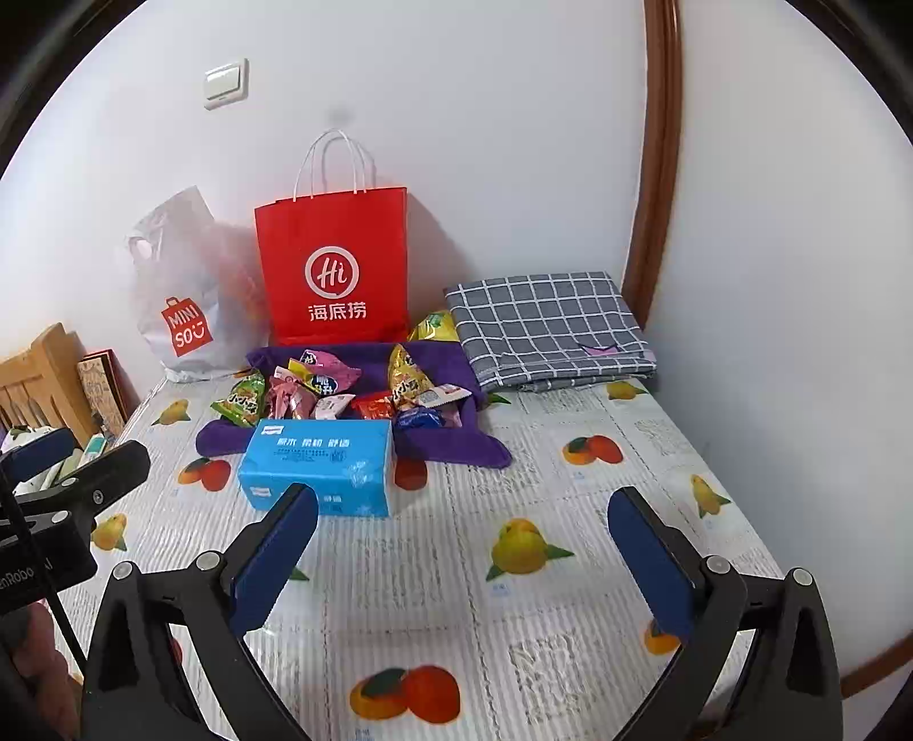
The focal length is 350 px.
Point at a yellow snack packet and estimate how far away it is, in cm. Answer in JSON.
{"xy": [407, 379], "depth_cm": 47.0}
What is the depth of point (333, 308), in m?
0.519
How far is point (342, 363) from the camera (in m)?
0.449
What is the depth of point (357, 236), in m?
0.459
